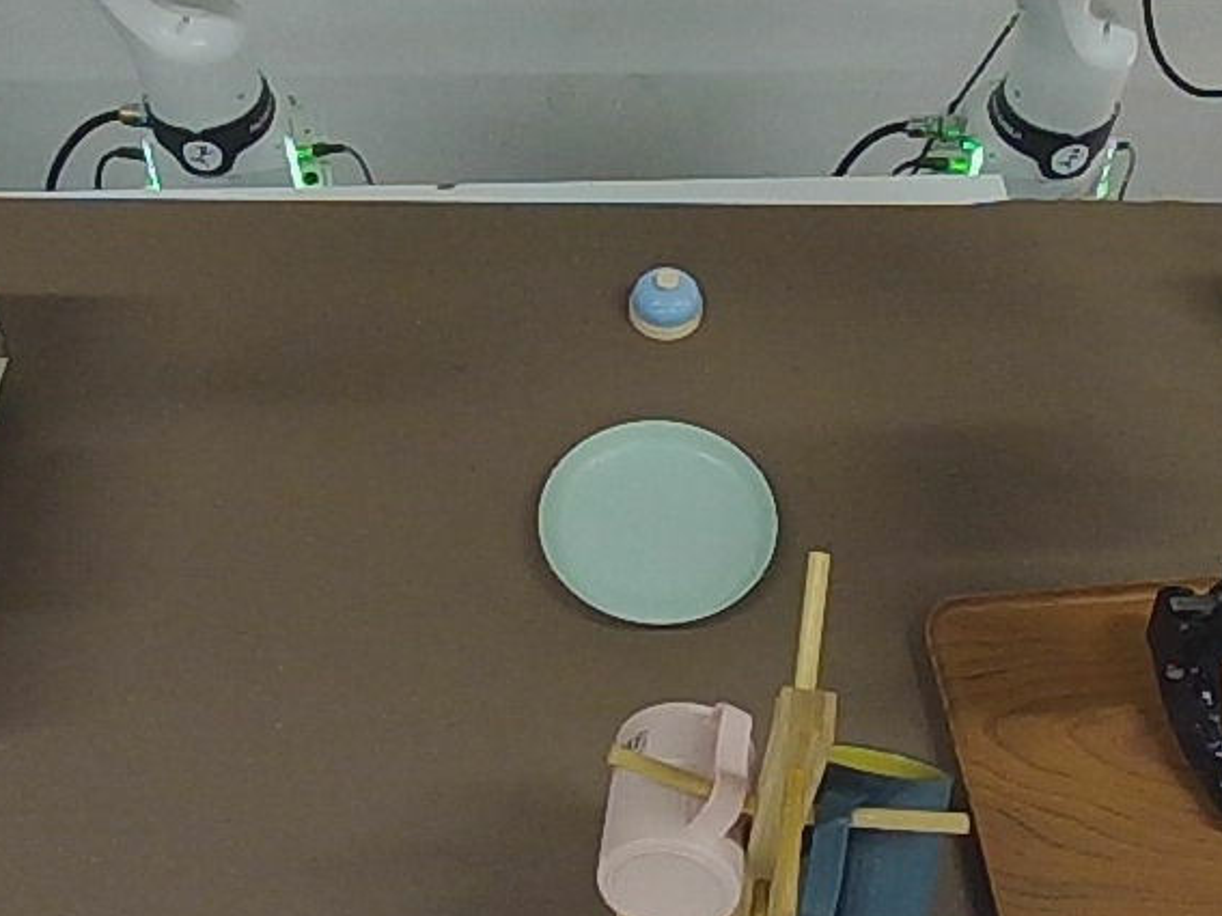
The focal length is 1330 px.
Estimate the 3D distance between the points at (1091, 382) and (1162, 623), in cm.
34.7
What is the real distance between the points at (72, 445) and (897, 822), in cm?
74.2
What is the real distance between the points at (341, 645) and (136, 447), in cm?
25.8
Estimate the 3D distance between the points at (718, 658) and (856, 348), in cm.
32.7
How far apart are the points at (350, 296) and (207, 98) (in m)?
0.246
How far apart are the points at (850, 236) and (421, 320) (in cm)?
40.2
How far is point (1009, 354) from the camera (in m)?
1.147
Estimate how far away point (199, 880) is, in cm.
87.6
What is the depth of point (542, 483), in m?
1.055
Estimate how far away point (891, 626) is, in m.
0.993
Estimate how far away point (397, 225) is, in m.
1.228
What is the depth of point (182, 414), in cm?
109.7
